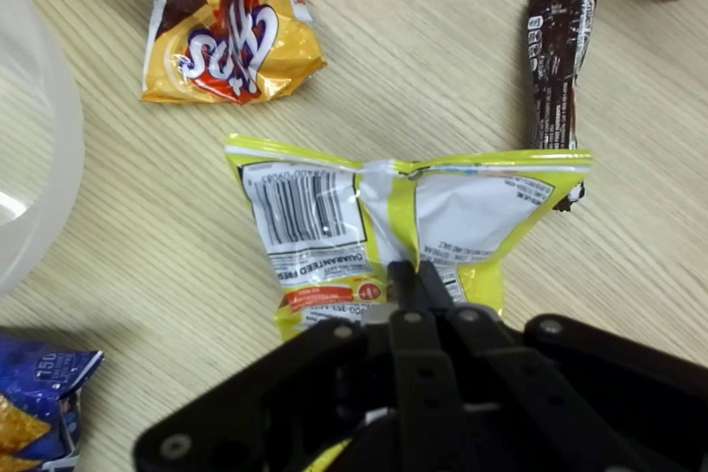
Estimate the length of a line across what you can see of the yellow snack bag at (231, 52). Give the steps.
Real span ~ 9.5 cm
Edges: (146, 52), (321, 52)
Span in the image = 321 - 146 = 175 px
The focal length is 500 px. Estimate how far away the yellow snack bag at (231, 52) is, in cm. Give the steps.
Depth = focal length * real span / span in the image = 500 * 9.5 / 175 = 27.1 cm
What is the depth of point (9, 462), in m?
0.254
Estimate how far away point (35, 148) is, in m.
0.297
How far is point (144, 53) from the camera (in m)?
0.295
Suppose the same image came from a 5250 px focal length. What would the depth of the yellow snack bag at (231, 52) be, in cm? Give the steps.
Depth = focal length * real span / span in the image = 5250 * 9.5 / 175 = 285.0 cm
